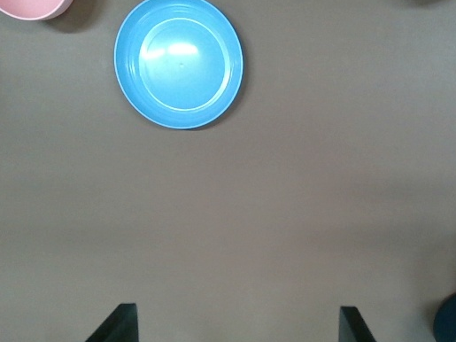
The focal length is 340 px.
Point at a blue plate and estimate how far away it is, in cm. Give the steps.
Position in the image: (178, 52)
Opposite edges: (130, 12), (226, 108)
Size in pixels = √((226 − 130)² + (108 − 12)²) = 136 px
Real size ≈ 20.2 cm
Distance = focal length × real size ÷ size in pixels = 340 × 20.2 ÷ 136 = 50.5 cm
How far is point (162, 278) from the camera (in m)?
0.65
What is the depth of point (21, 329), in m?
0.68
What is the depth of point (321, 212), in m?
0.61
